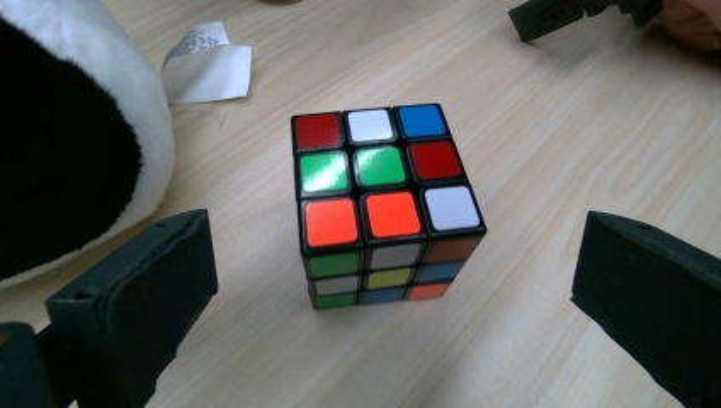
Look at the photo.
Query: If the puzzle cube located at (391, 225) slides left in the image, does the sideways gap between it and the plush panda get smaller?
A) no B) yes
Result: B) yes
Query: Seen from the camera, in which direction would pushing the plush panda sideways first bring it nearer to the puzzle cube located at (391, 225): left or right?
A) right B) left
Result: A) right
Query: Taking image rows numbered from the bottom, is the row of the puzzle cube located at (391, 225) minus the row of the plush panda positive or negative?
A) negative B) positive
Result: A) negative
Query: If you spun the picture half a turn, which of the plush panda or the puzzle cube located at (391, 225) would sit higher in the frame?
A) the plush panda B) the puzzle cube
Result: B) the puzzle cube
